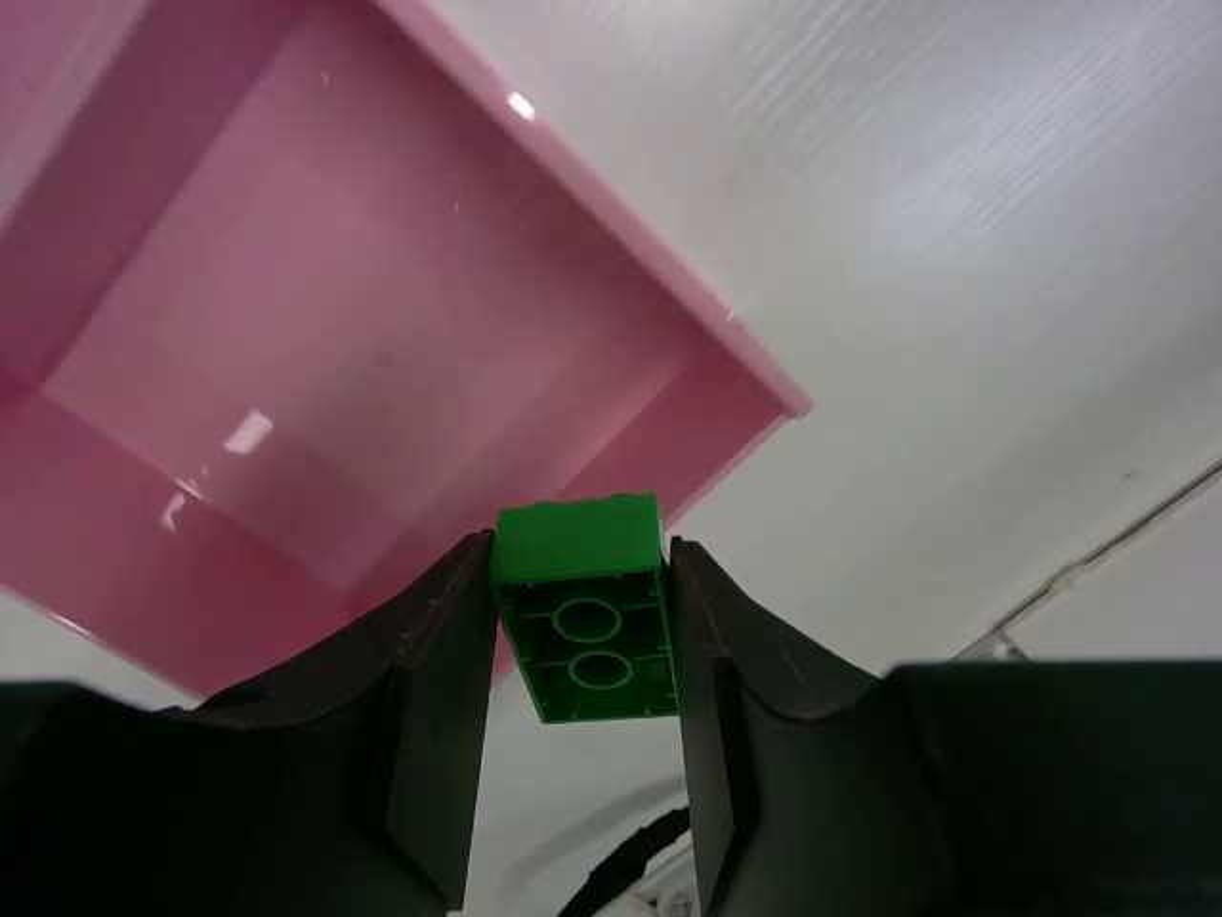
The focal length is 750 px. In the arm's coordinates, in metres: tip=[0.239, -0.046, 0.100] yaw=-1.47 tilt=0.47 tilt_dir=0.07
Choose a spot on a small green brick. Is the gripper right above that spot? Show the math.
Small green brick: pixel (579, 583)
Going straight down, the gripper lands at: (584, 552)
Error right in the image ≈ -0.001 m
Error up in the image ≈ 0.002 m
Image right, in the arm's axes = (cos(yaw), sin(yaw)) = (cos(-1.47), sin(-1.47)) = (0.101, -0.995)
Image up, in the arm's axes = (-sin(yaw), cos(yaw)) = (0.995, 0.101)
Move = error right × image right + error up × image up = -0.001 × (0.101, -0.995) + 0.002 × (0.995, 0.101) = (0.002, 0.001) m
Goal = tip + move = (0.239, -0.046) + (0.002, 0.001) = (0.241, -0.045) m
Length of the move = √(0.002² + 0.001²) = 0.002 m
Lined up (within 0.02 m)? 0.002 < 0.02, so yes
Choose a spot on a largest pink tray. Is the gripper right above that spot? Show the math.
Largest pink tray: pixel (316, 325)
Going straight down, the gripper lands at: (584, 552)
Error right in the image ≈ -0.082 m
Error up in the image ≈ 0.025 m
Image right, in the arm's axes = (cos(yaw), sin(yaw)) = (cos(-1.47), sin(-1.47)) = (0.101, -0.995)
Image up, in the arm's axes = (-sin(yaw), cos(yaw)) = (0.995, 0.101)
Move = error right × image right + error up × image up = -0.082 × (0.101, -0.995) + 0.025 × (0.995, 0.101) = (0.017, 0.084) m
Goal = tip + move = (0.239, -0.046) + (0.017, 0.084) = (0.256, 0.038) m
Length of the move = √(0.017² + 0.084²) = 0.086 m
Lined up (within 0.02 m)? 0.086 ≥ 0.02, so no
